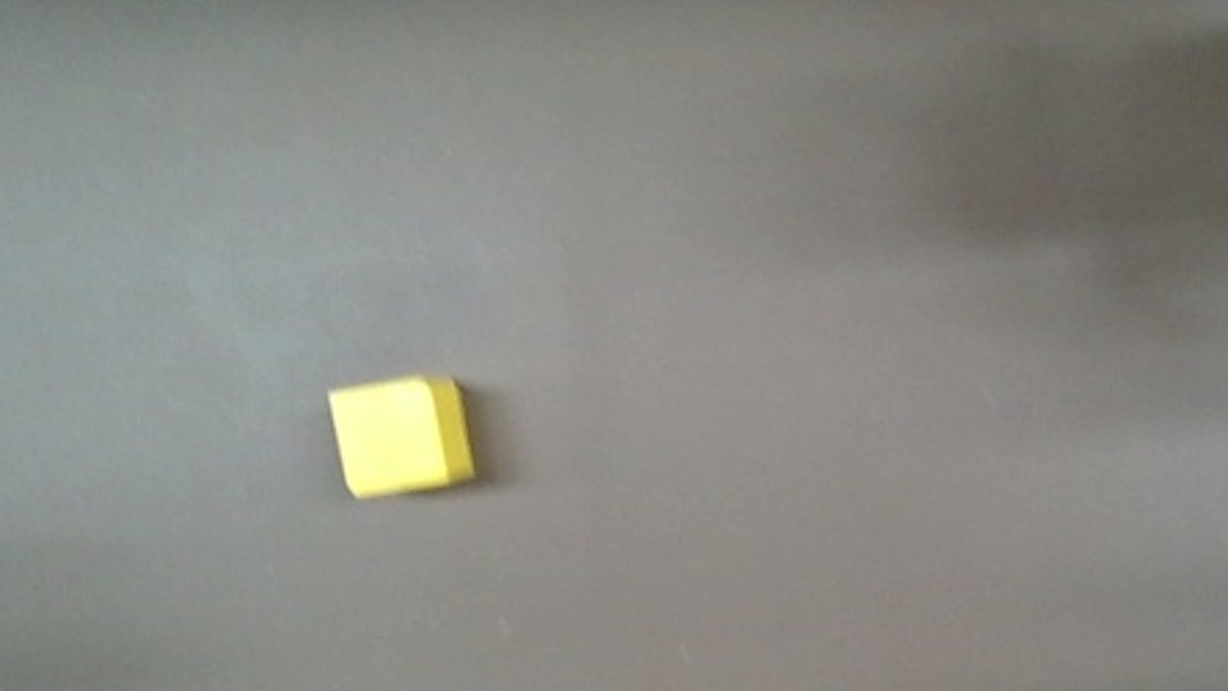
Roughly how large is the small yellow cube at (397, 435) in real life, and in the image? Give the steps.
Real size ≈ 6.2 cm
Edge pixels: (339, 445), (466, 425)
Size in pixels = √((466 − 339)² + (445 − 425)²) = 129 px
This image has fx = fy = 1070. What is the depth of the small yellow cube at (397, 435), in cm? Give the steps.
Distance from the camera = focal length × real size ÷ size in pixels = 1070 × 6.2 ÷ 129 = 51.4 cm
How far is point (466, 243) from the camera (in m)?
0.55
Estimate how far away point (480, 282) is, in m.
0.55
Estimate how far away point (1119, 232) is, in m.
0.54
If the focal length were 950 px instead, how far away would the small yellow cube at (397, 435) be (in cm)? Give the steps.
Distance from the camera = focal length × real size ÷ size in pixels = 950 × 6.2 ÷ 129 = 45.7 cm
